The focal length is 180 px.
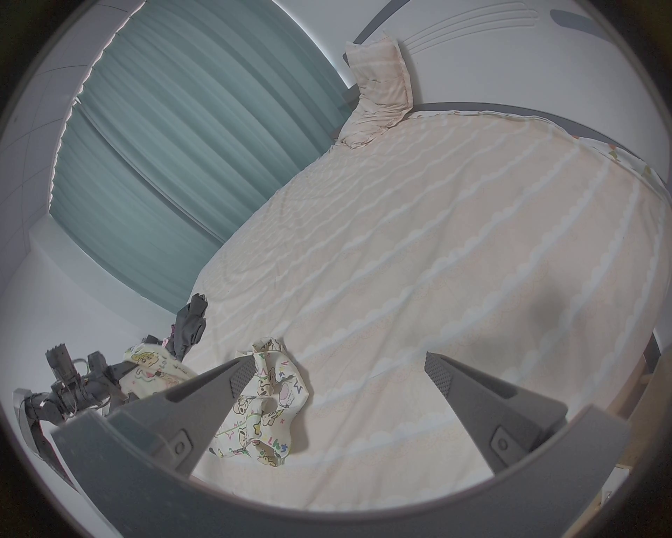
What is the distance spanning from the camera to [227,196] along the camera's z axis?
4.444ft

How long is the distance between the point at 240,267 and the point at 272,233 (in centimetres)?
19.4

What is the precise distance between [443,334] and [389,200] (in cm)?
28.6

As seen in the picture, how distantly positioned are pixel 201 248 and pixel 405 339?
202.4cm

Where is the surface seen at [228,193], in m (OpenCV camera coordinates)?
(-0.916, -0.644, 1.343)

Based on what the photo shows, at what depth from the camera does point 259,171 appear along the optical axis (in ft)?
4.259

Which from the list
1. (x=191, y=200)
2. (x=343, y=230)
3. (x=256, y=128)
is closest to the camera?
(x=343, y=230)

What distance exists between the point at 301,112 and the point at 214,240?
1.387 metres

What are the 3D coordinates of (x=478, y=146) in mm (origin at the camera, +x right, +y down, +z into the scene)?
(318, -271, 287)

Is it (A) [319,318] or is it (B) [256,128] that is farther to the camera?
(B) [256,128]

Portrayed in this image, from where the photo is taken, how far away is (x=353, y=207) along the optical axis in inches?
16.76

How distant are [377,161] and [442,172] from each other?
24.9cm

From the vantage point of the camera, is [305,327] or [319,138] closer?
[305,327]

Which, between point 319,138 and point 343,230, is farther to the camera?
point 319,138

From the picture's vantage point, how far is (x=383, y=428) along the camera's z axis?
5.95 inches

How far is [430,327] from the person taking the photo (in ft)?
0.613

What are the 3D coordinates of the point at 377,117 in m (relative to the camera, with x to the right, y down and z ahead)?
(0.190, -0.684, 0.660)

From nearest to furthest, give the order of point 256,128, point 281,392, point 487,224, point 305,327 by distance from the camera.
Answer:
point 487,224 → point 281,392 → point 305,327 → point 256,128

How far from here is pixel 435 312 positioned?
0.192m

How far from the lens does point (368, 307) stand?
0.252 meters

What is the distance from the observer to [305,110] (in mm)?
1113

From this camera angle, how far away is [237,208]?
144.1 cm

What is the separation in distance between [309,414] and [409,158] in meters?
0.581
